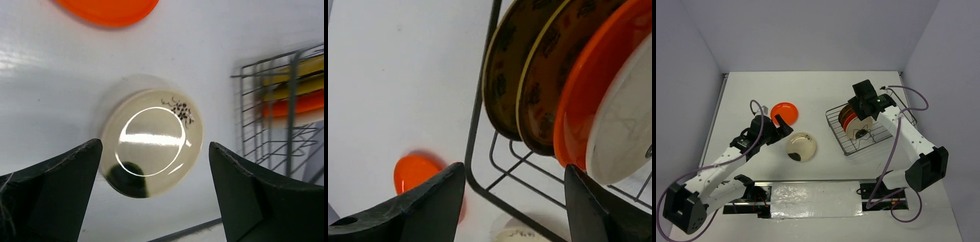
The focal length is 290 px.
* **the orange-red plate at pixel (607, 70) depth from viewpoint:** 175 millimetres
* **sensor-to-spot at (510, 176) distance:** 401 millimetres
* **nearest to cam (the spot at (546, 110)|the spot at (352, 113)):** the spot at (546, 110)
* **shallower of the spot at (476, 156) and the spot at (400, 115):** the spot at (476, 156)
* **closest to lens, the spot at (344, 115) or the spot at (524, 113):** the spot at (524, 113)
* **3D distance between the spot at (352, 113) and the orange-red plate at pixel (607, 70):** 543 millimetres
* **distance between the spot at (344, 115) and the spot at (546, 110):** 519 millimetres
